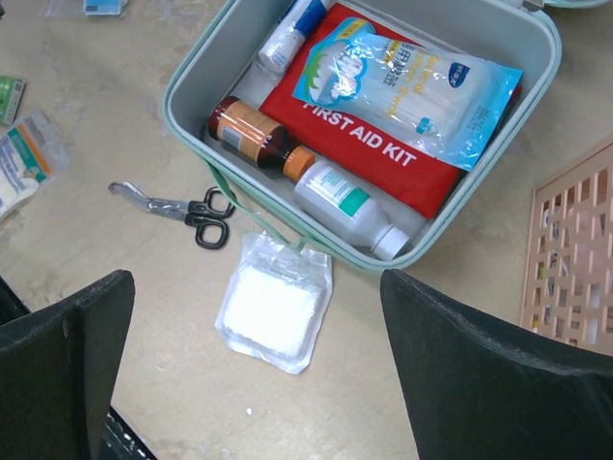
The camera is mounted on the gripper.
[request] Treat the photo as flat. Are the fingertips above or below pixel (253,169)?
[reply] below
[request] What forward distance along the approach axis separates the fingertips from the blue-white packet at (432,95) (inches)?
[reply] roughly 9.0 in
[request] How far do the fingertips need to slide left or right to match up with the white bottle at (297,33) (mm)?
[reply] 36 mm right
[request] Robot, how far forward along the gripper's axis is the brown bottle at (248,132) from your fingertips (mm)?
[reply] roughly 221 mm
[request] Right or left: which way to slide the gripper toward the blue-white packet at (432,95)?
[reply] right
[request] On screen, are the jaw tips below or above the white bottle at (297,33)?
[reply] below
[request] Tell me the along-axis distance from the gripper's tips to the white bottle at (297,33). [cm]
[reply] roughly 31.2 cm
